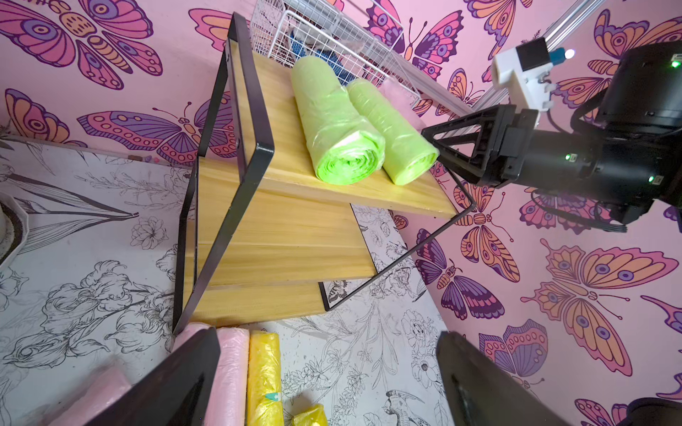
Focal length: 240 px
I want to know how far the point at (303, 217) is from the camera. Reply in plain English.
Answer: The distance from the camera to the point at (303, 217) is 41.5 cm.
What's the distance to the point at (607, 171) from the camera position? Reply in plain English.
Answer: The depth at the point at (607, 171) is 21.6 cm.
Let me know how far beyond the point at (247, 239) the point at (481, 268) sits along the viewing direction. Reply in plain English.
Answer: Relative to the camera, the point at (481, 268) is deeper than the point at (247, 239) by 37.5 cm.
How far does the camera sit from the point at (248, 204)? Reply in plain English.
Answer: The distance from the camera to the point at (248, 204) comes out to 17.6 cm.
How far does the point at (505, 307) lie from the point of view of this shot? Reply in plain English.
Answer: The point at (505, 307) sits 65.1 cm from the camera.
